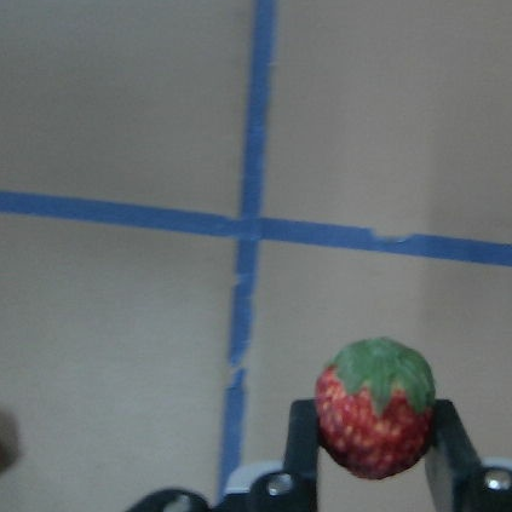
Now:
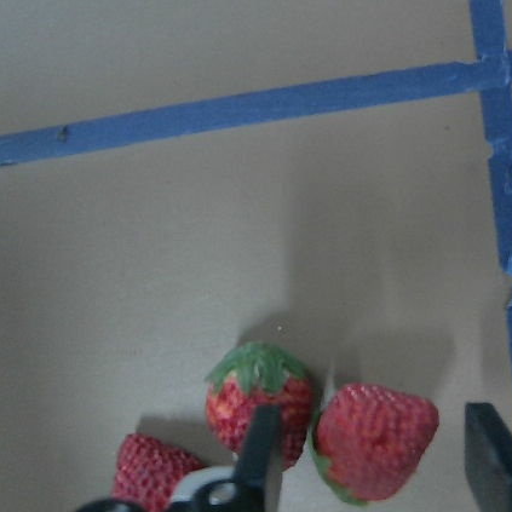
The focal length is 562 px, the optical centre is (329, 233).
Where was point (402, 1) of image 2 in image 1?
[198, 166]
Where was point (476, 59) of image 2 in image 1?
[238, 218]
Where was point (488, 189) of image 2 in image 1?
[229, 306]
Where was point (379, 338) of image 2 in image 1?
[135, 389]
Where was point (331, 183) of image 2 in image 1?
[124, 276]
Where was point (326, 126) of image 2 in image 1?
[128, 237]
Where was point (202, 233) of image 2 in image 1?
[28, 288]
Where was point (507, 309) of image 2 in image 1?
[225, 390]
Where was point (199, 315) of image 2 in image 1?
[14, 344]
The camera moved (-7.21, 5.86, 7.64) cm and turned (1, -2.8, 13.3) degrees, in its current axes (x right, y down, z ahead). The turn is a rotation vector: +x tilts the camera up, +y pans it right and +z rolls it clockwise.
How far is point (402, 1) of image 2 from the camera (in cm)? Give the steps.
In image 1: (198, 166)
Lens distortion: small
Corrected for the turn = (198, 166) rotated by (-1, 2.8, -13.3) degrees = (216, 205)
Disparity in y = 205 - 1 = 204 px
Pixels from centre = 205 - 233 = -28 px
Depth = (focal length * move down - pixels from centre * move ahead) / disparity = (562 * 5.86 - (-28) * 7.64) / 204 = (3293.32 - (-213.92)) / 204 = 3507.24 / 204 = 17.2 cm
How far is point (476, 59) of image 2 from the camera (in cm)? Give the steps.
In image 1: (238, 218)
Lens distortion: small
Corrected for the turn = (238, 218) rotated by (-1, 2.8, -13.3) degrees = (266, 246)
Disparity in x = 266 - 476 = -210 px
Pixels from centre = 266 - 329 = -63 px
Depth = (focal length * move right - pixels from centre * move ahead) / disparity = (562 * (-7.21) - (-63) * 7.64) / (-210) = (-4052.02 - (-481.32)) / (-210) = -3570.7 / (-210) = 17.0 cm
